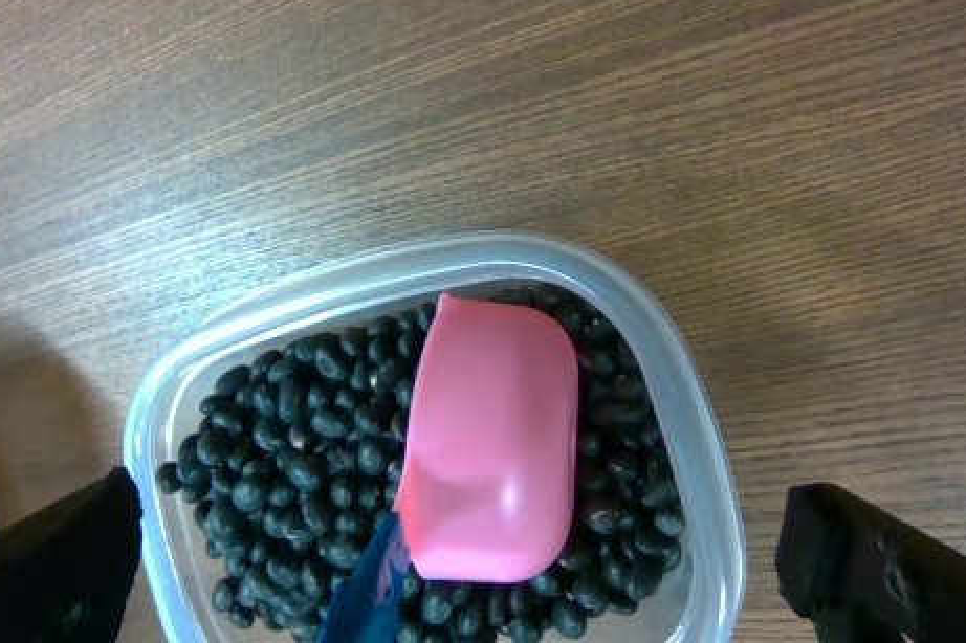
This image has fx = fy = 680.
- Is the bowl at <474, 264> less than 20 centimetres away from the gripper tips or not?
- Yes.
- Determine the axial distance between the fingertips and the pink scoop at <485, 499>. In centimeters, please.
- 4.7 centimetres.
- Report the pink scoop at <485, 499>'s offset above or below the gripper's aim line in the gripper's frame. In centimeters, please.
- Down 4.3 centimetres.
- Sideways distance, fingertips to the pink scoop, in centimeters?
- Right 0.3 centimetres.
